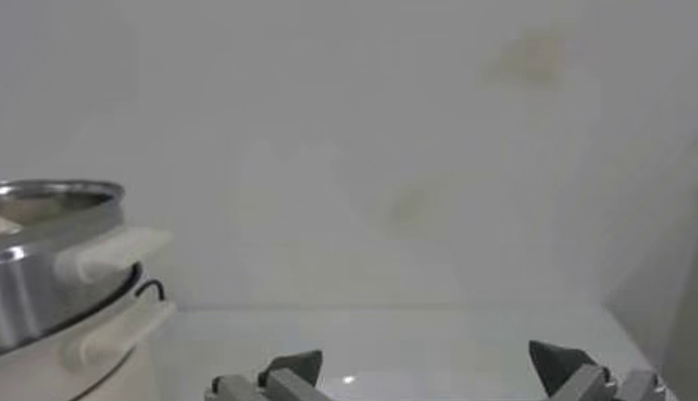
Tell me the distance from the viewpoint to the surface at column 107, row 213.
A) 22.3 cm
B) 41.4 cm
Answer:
B
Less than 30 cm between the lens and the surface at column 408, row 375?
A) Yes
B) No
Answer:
B
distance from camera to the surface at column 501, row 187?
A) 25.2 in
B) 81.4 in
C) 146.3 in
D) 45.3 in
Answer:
A
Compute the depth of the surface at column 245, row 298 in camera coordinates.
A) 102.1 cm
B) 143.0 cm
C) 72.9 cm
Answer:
C
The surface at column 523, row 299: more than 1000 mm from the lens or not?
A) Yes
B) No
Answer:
B
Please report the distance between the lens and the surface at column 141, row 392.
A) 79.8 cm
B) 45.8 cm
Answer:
B
